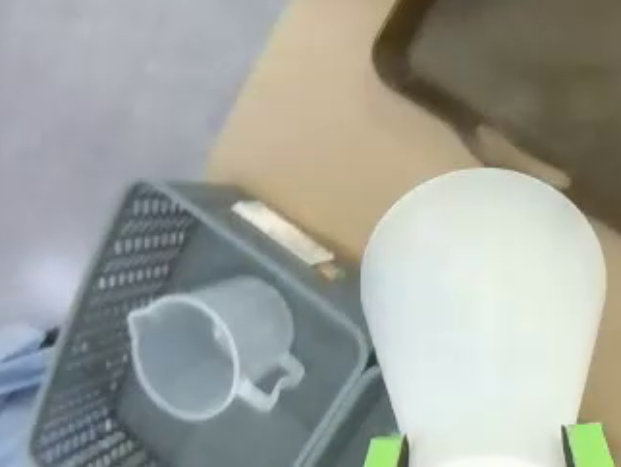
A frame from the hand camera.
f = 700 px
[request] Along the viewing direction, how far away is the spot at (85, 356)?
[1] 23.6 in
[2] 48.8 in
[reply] 1
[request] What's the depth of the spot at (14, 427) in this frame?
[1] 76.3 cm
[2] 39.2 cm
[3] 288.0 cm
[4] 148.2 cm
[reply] 4
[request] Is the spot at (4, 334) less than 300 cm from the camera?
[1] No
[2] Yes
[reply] 2
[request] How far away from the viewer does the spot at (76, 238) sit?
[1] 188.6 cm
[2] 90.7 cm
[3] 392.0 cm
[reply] 1
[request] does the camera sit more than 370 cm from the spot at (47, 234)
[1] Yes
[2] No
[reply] 2
